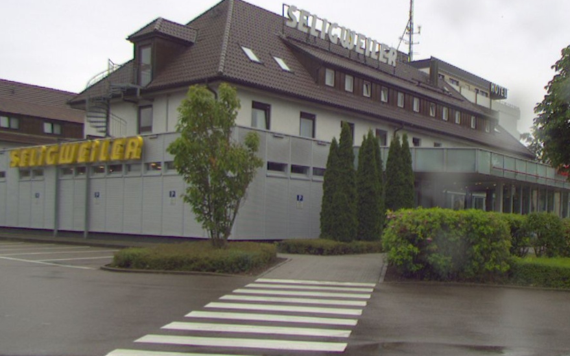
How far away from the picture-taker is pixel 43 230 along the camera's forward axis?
29204 millimetres

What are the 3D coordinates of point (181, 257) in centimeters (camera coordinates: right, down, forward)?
(-222, 167, 1399)

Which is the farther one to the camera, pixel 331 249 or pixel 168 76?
pixel 168 76

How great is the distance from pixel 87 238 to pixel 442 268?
56.8ft

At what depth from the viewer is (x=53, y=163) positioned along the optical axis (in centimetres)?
2842

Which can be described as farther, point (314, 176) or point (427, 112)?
point (427, 112)

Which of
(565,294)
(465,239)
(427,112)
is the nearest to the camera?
(565,294)

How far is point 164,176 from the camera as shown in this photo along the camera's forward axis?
23215mm

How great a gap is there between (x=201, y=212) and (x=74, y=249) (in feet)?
24.1

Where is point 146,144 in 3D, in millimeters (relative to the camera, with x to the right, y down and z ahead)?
(-5000, -1133, 23930)

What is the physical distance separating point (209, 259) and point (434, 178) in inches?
734

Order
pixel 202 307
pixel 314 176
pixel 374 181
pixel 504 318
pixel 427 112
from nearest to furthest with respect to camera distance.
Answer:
pixel 504 318 < pixel 202 307 < pixel 374 181 < pixel 314 176 < pixel 427 112

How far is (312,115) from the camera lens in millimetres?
31384

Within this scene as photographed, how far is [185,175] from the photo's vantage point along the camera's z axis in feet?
52.1

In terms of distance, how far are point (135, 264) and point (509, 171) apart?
1771 centimetres

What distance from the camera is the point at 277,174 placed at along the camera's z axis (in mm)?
22105

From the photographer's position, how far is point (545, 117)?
64.1 ft

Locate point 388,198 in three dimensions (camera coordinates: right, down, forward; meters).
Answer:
(3.73, 0.71, 22.91)

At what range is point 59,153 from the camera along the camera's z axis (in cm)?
2756

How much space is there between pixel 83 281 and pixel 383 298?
5.43m

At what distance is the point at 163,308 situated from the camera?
30.3 ft

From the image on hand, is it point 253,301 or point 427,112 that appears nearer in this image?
point 253,301

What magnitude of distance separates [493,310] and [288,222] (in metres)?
13.2
